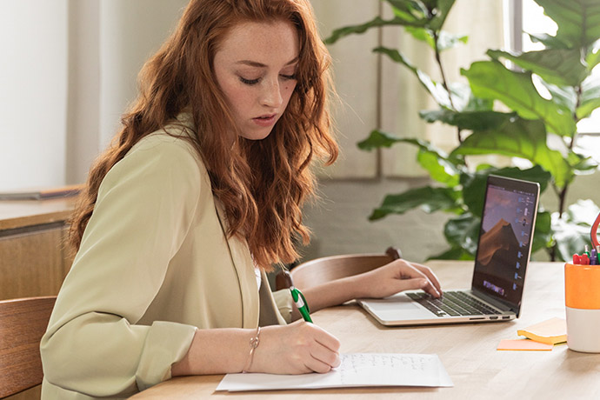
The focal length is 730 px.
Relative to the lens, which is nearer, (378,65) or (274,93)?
(274,93)

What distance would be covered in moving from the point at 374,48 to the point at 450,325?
208cm

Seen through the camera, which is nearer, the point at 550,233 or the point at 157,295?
the point at 157,295

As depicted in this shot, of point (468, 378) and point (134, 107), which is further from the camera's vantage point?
point (134, 107)

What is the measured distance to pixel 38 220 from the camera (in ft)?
6.59

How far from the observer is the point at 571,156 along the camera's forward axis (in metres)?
2.56

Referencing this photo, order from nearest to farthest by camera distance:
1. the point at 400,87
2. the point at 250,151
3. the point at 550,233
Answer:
the point at 250,151
the point at 550,233
the point at 400,87

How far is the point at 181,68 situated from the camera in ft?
4.17

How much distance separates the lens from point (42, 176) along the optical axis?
275cm

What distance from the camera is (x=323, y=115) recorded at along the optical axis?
5.00ft

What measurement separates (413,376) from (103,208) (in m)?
0.51

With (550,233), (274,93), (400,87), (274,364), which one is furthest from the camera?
(400,87)

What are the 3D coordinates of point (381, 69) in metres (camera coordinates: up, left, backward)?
(0.61, -0.38, -3.41)

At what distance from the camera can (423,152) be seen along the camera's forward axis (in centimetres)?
302

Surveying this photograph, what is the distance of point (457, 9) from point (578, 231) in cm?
132

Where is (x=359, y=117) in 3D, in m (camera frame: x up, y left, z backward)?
(0.39, -0.28, -3.42)

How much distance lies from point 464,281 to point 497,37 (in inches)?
70.3

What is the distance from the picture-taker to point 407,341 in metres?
1.27

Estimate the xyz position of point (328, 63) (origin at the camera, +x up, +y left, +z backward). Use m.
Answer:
(0.27, -0.05, -1.42)

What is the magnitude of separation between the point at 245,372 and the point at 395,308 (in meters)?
0.54

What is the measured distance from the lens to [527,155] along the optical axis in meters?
2.51

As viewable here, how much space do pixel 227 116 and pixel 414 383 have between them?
1.75 feet

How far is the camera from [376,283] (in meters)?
1.59
